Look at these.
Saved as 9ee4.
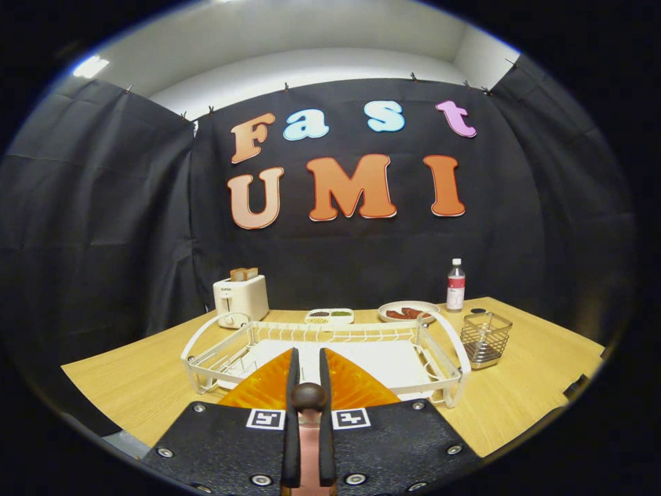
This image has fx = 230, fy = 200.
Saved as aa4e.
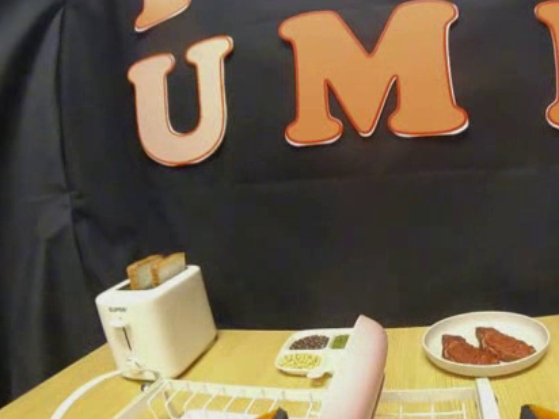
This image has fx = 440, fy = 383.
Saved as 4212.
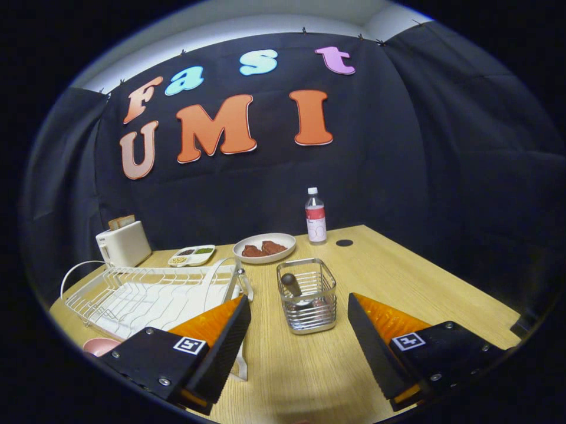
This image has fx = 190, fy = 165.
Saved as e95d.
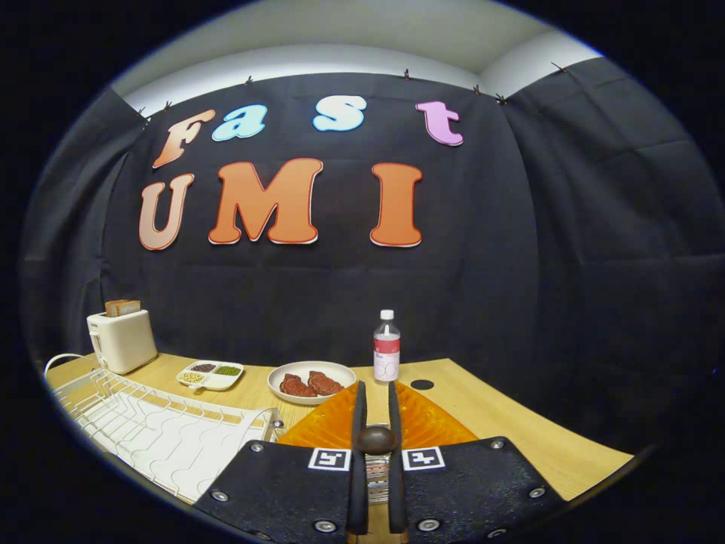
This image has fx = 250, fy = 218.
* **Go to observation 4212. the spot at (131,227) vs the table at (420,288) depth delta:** 11.3in
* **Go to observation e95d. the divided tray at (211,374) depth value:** 18.6in
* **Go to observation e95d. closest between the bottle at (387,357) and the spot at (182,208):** the bottle at (387,357)
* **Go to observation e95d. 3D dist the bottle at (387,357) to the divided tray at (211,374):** 17.1in
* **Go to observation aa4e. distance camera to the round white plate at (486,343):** 23.5in
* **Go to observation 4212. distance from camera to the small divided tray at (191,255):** 23.3in
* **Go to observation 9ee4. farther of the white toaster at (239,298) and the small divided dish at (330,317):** the small divided dish
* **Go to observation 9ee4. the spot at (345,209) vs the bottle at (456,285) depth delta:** 10.0in
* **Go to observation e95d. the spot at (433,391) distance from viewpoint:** 17.8in
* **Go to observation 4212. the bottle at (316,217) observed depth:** 22.6in
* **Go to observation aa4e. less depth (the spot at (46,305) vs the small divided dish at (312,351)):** the small divided dish at (312,351)
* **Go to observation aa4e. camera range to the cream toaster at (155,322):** 25.5in
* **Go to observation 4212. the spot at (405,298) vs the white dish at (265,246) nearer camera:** the spot at (405,298)
